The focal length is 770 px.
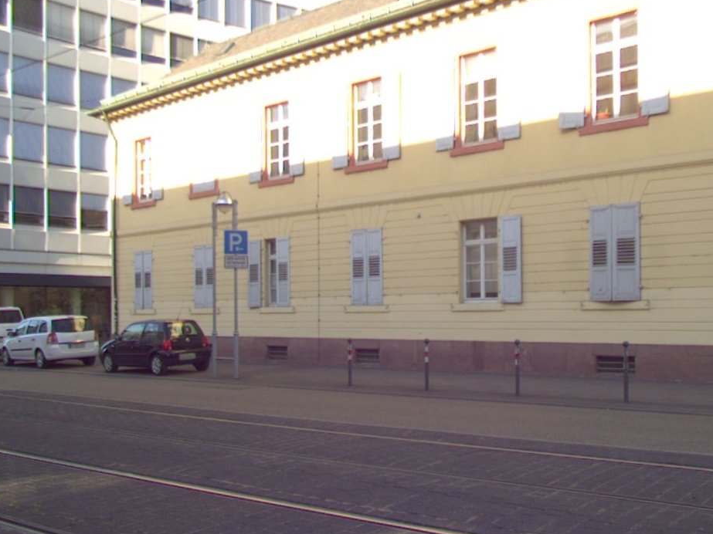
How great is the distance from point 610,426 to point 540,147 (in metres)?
8.91

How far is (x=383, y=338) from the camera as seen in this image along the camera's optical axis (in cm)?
2055

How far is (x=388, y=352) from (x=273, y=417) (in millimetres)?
8792

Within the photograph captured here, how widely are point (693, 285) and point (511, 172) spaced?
16.1ft

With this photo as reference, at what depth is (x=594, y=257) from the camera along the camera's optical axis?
16.7 m

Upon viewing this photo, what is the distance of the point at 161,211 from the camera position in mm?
27292

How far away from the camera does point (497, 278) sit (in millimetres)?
18347

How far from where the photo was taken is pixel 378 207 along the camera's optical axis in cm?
2079

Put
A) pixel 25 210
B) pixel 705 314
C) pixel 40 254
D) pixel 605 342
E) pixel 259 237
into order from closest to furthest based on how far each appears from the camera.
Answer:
pixel 705 314 < pixel 605 342 < pixel 259 237 < pixel 40 254 < pixel 25 210

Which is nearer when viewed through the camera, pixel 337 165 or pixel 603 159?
pixel 603 159

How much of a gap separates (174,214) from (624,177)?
51.8 ft

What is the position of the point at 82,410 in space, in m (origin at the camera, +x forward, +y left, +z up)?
(12.40, 4.40, -2.25)

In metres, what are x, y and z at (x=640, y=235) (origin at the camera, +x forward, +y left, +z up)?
(16.10, -5.96, 0.64)

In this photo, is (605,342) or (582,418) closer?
(582,418)

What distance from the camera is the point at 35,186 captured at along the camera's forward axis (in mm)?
40164

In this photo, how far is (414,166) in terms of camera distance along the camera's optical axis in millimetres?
20078

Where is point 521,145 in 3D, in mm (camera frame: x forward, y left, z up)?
(18054, -3849, 2752)

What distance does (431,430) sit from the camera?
33.3 feet

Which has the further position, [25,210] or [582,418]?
[25,210]

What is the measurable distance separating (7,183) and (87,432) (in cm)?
3325

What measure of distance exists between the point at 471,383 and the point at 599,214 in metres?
4.52

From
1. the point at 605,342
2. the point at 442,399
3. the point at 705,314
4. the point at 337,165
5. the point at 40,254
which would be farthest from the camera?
the point at 40,254

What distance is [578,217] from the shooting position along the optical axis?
669 inches
